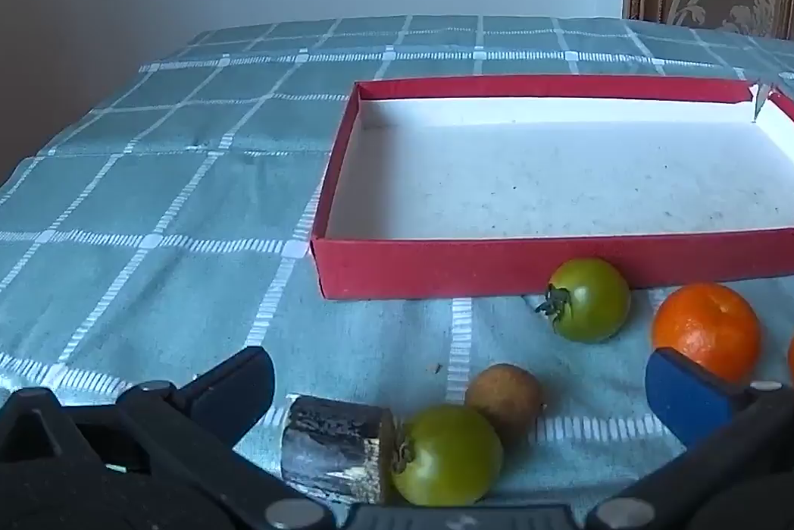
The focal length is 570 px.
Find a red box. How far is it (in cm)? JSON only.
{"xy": [660, 177], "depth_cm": 34.0}
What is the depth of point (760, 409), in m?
0.083
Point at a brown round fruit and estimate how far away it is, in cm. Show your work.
Position in the image: (504, 392)
Opposite edges: (482, 370), (533, 425)
Apparent size = √((533 - 482)² + (425 - 370)²) = 75 px
True size ≈ 2.6 cm
Distance from the camera = focal length · true size / apparent size = 570 · 2.6 / 75 = 19.8 cm
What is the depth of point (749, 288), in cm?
25.3
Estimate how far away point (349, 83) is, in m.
0.490
